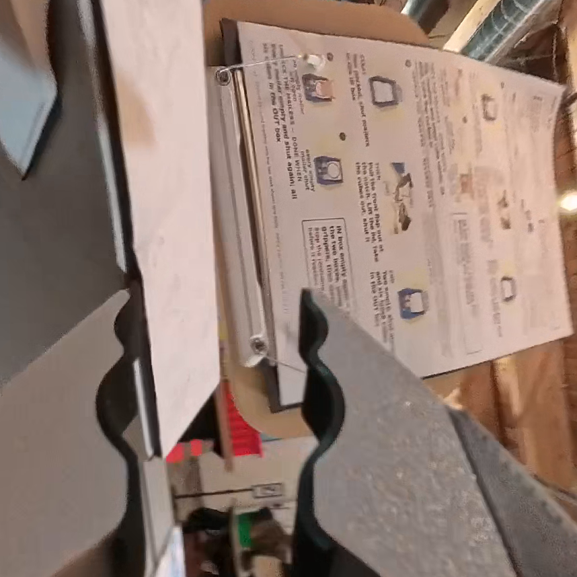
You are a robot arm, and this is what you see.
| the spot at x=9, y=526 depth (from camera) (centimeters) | 6.4 |
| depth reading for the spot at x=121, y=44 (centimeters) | 13.1 |
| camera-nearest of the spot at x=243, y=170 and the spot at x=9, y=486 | spot at x=9, y=486 |
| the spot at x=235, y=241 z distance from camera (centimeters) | 38.4 |
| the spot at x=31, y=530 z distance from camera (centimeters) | 6.4 |
